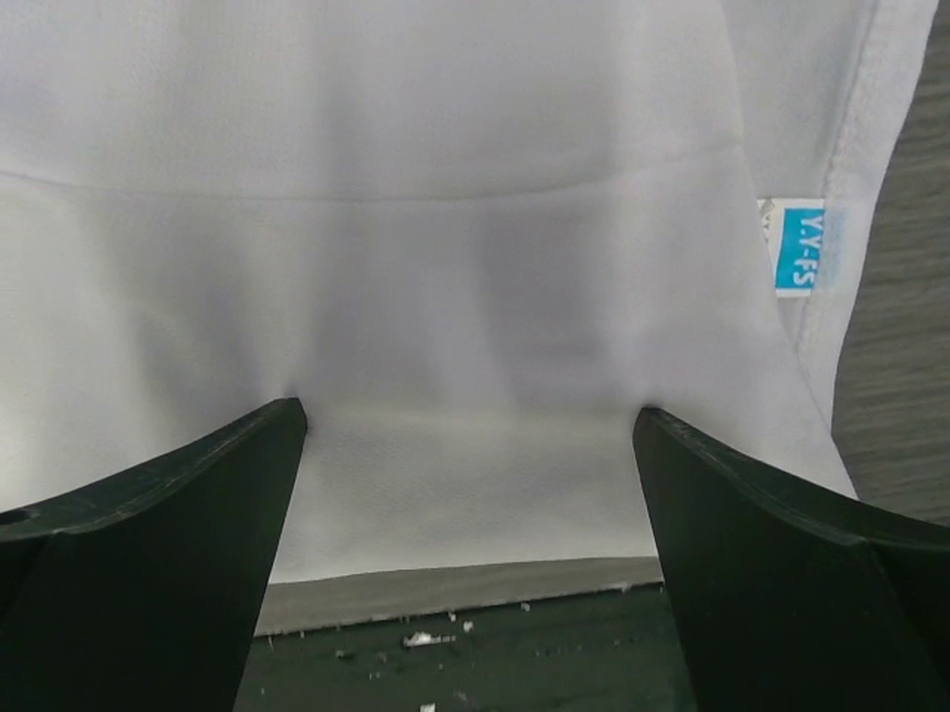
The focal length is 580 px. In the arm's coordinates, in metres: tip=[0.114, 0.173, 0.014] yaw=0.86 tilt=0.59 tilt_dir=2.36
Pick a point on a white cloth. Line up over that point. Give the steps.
White cloth: pixel (460, 226)
Going straight down, the gripper lands at: (466, 420)
Error right in the image ~ -0.002 m
Error up in the image ~ 0.050 m
Image right, in the arm's axes = (cos(yaw), sin(yaw)) = (cos(0.86), sin(0.86)) = (0.652, 0.758)
Image up, in the arm's axes = (-sin(yaw), cos(yaw)) = (-0.758, 0.652)
Move = error right * image right + error up * image up = -0.002 * (0.652, 0.758) + 0.050 * (-0.758, 0.652) = (-0.039, 0.031) m
New position = tip + move = (0.114, 0.173) + (-0.039, 0.031) = (0.075, 0.204) m
Distance to move = sqrt((-0.039)**2 + 0.031**2) = 0.050 m
Lined up already (within 0.02 m)? 0.050 >= 0.02, so no
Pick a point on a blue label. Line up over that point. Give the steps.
Blue label: pixel (803, 230)
Going straight down, the gripper lands at: (466, 420)
Error right in the image ~ 0.086 m
Error up in the image ~ 0.049 m
Image right, in the arm's axes = (cos(yaw), sin(yaw)) = (cos(0.86), sin(0.86)) = (0.652, 0.758)
Image up, in the arm's axes = (-sin(yaw), cos(yaw)) = (-0.758, 0.652)
Move = error right * image right + error up * image up = 0.086 * (0.652, 0.758) + 0.049 * (-0.758, 0.652) = (0.019, 0.097) m
New position = tip + move = (0.114, 0.173) + (0.019, 0.097) = (0.133, 0.270) m
Distance to move = sqrt(0.019**2 + 0.097**2) = 0.099 m
Lined up already (within 0.02 m)? 0.099 >= 0.02, so no
